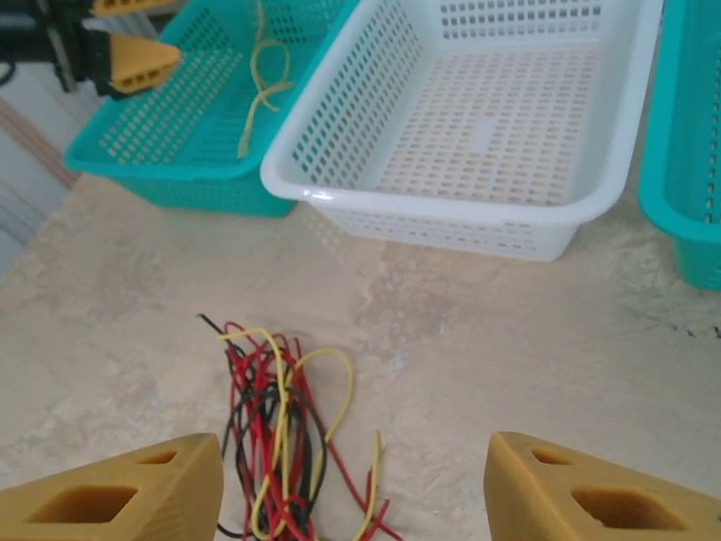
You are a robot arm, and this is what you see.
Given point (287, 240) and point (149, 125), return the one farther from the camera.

point (149, 125)

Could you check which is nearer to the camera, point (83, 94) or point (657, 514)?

point (657, 514)

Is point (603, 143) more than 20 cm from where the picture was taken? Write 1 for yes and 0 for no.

1

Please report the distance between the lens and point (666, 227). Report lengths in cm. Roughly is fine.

27

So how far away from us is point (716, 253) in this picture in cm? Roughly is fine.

29

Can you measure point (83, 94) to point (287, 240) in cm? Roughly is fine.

49

